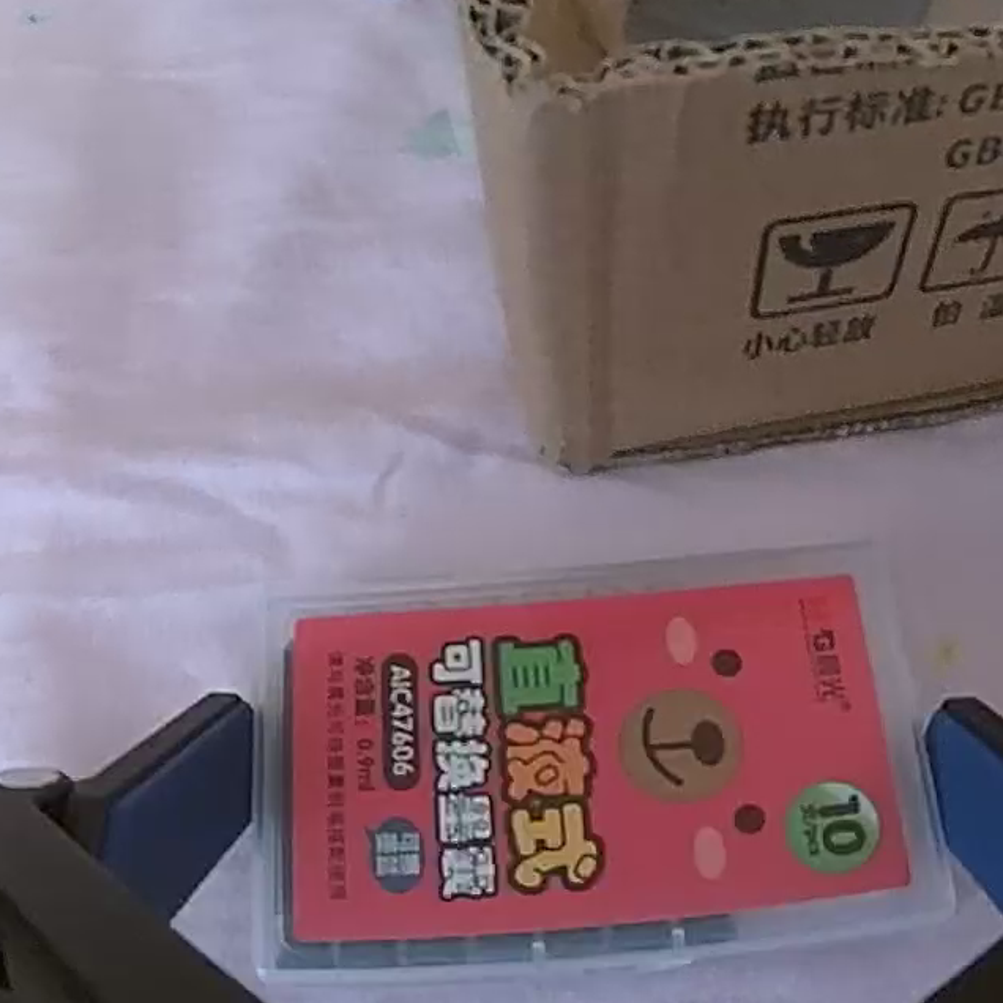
The red label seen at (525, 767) is placed, relative to the cardboard box seen at (753, 240), to the left in this shot.
The cardboard box seen at (753, 240) is the target; the vertical direction the red label needs to travel in the image is up.
